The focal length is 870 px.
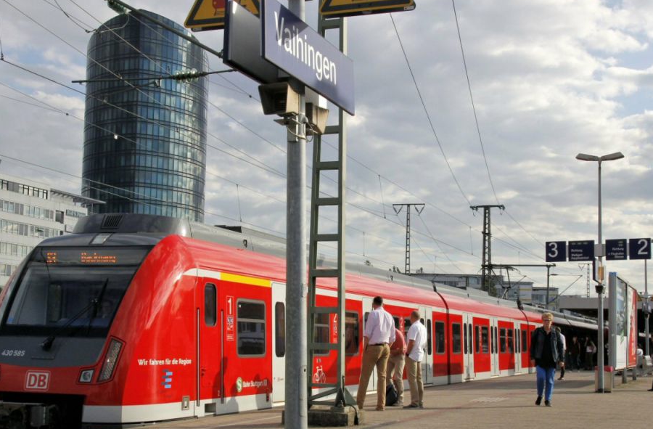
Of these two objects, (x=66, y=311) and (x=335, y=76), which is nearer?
(x=335, y=76)

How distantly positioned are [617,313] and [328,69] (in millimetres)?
18906

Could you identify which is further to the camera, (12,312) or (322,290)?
(322,290)

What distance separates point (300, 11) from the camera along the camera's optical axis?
6.55m

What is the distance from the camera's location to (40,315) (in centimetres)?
1127

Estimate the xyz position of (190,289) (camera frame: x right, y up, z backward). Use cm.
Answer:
(-184, -101, -1177)

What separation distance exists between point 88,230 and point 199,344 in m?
2.36

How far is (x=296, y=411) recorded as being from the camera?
565cm

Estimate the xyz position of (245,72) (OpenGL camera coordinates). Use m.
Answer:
(-0.51, 0.90, -5.55)

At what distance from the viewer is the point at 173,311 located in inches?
446

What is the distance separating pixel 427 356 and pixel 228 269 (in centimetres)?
1080

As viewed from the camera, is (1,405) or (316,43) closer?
(316,43)

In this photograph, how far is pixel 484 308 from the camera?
29.0 metres

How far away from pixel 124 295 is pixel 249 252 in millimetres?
3518

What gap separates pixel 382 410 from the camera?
13971 mm

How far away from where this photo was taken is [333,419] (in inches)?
443

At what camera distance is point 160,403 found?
11.1 metres

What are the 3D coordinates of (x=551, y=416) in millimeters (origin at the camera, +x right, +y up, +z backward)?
(3495, -3131, -13527)

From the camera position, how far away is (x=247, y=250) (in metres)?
14.5

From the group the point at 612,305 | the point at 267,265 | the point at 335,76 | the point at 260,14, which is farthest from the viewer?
the point at 612,305

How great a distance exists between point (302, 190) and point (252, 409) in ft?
27.0

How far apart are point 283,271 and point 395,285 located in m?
6.25

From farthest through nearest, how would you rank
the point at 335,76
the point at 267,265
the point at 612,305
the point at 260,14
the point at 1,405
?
the point at 612,305 → the point at 267,265 → the point at 1,405 → the point at 335,76 → the point at 260,14
